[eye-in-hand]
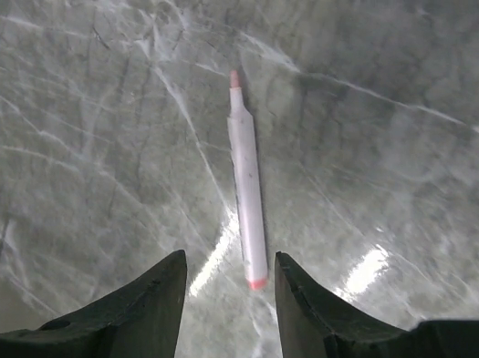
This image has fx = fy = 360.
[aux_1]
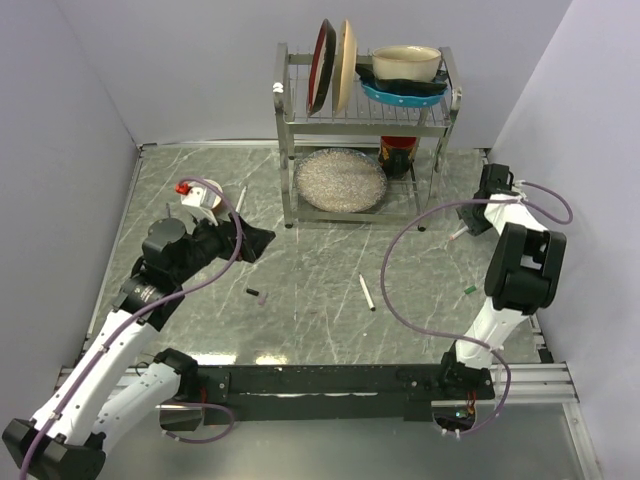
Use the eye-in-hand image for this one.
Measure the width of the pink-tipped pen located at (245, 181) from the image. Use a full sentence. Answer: The pink-tipped pen located at (245, 181) has a width of 0.013 m.
